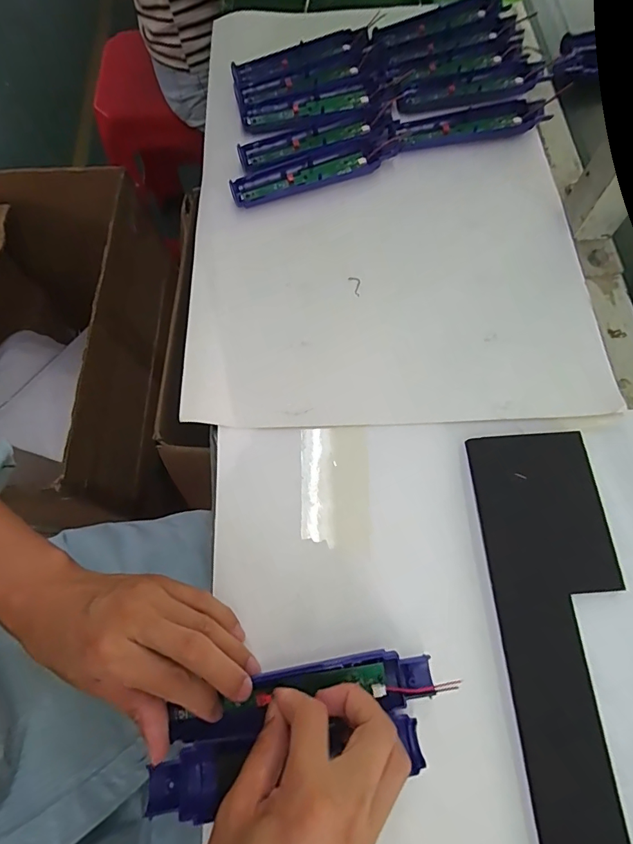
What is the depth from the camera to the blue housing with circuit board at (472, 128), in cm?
48.8
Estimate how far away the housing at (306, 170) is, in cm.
45.7
